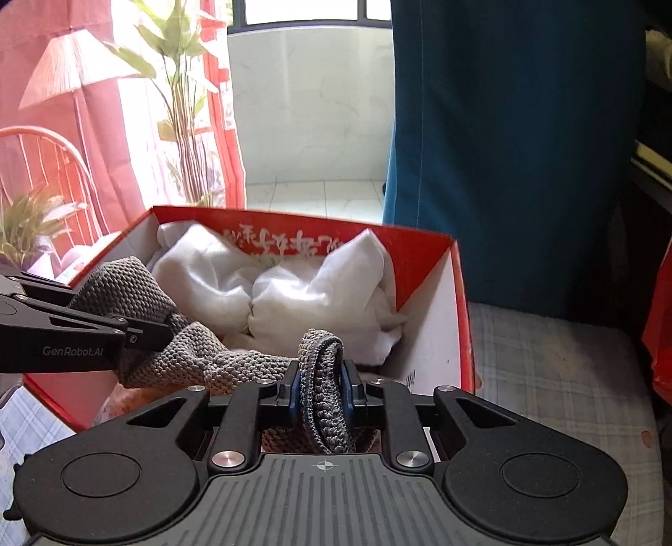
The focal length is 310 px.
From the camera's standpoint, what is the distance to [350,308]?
0.21m

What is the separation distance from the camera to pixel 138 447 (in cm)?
5.5

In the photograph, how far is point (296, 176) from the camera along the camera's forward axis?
1900mm

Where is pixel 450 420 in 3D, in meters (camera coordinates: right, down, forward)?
(0.033, 0.032, 0.071)

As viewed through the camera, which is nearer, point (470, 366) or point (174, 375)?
point (470, 366)

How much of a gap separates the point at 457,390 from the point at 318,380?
5.5 cm

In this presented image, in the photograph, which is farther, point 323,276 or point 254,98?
point 254,98

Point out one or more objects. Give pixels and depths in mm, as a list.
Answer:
- box [420,240]: 245 mm
- plant [185,84]: 589 mm

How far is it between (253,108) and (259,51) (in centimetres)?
36.4

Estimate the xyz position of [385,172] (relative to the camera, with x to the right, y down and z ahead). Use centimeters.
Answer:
(40.9, -77.2, 185.6)

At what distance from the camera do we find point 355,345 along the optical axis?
22.0cm

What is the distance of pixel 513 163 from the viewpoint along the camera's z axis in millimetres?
250

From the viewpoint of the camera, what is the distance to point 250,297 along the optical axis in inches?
9.94

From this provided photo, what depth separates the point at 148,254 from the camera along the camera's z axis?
29.3 centimetres

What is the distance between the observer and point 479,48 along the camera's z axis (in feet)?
0.64

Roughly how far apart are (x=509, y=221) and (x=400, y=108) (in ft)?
0.55

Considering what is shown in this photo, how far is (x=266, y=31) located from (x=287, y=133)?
67.5cm

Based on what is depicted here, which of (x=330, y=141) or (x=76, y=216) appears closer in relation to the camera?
(x=76, y=216)
